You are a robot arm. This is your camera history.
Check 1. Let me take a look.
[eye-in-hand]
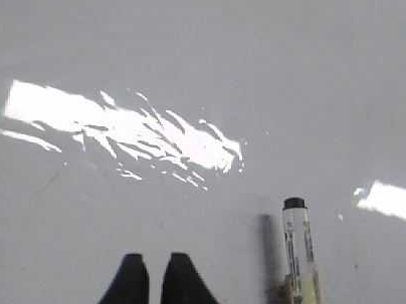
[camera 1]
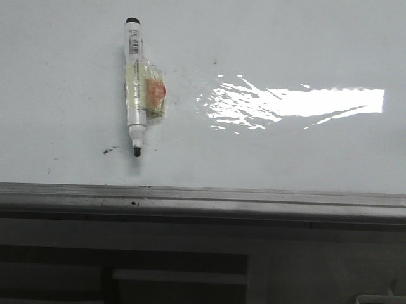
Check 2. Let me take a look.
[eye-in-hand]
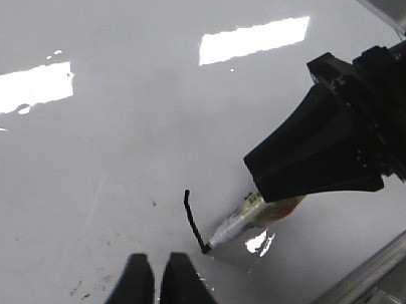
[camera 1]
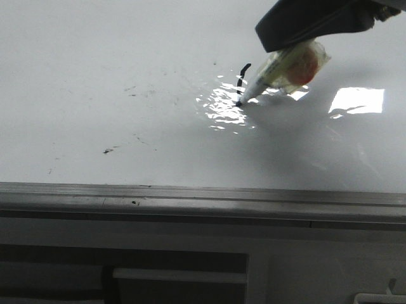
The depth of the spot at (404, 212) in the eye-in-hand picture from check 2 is 505 mm.
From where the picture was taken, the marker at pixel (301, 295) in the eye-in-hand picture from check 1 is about 317 mm away.
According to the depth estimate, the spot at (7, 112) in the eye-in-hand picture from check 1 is 278 mm from the camera.
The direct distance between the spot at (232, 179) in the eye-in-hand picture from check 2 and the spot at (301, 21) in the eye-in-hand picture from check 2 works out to 226 mm.
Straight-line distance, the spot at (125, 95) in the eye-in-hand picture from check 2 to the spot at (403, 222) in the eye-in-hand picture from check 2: 301 mm.
